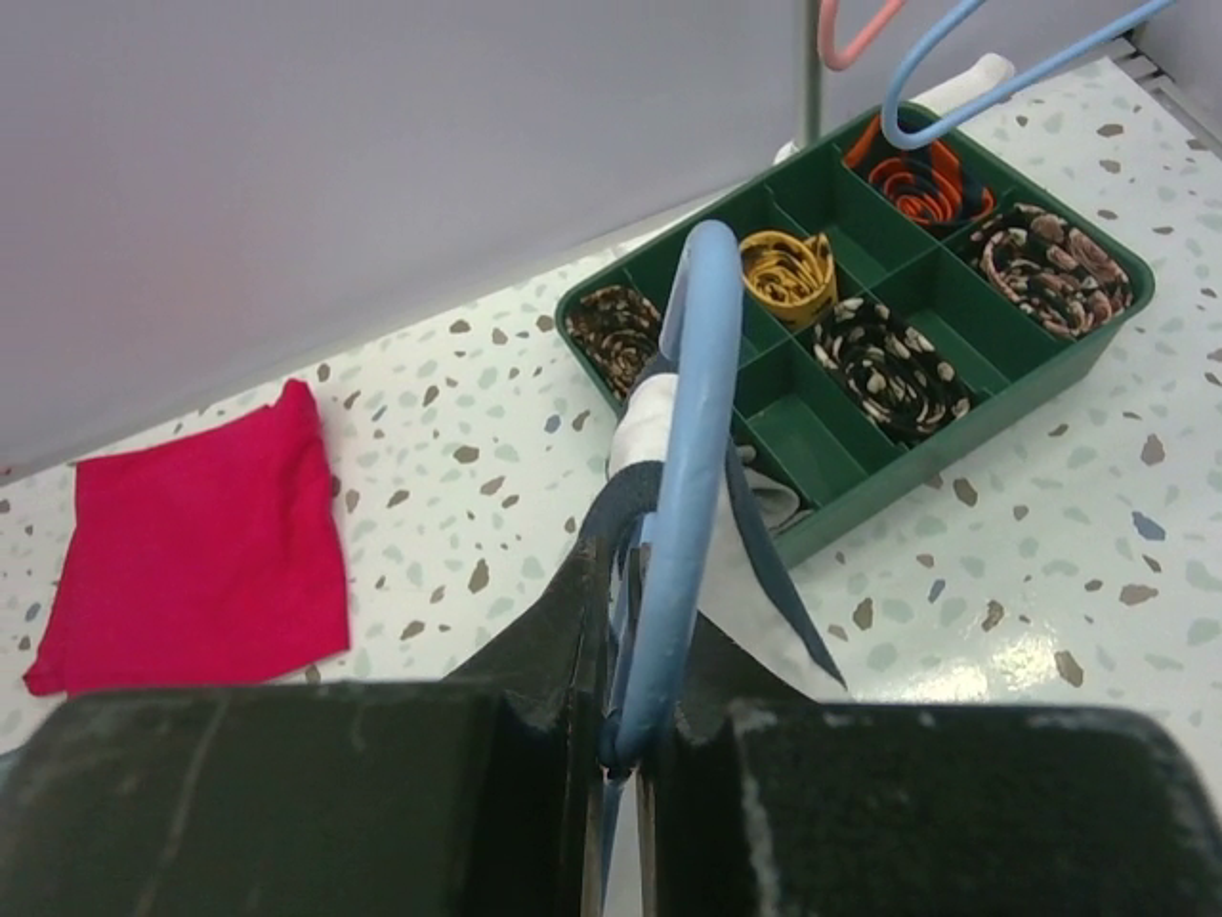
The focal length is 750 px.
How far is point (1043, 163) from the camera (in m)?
0.589
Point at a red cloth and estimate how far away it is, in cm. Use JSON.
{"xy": [201, 577], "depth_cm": 56.9}
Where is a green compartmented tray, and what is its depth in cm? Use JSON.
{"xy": [816, 440], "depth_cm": 51.9}
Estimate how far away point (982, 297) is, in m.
0.480
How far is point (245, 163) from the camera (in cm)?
53.0
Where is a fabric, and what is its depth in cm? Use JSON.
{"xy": [1041, 262], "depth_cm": 48.4}
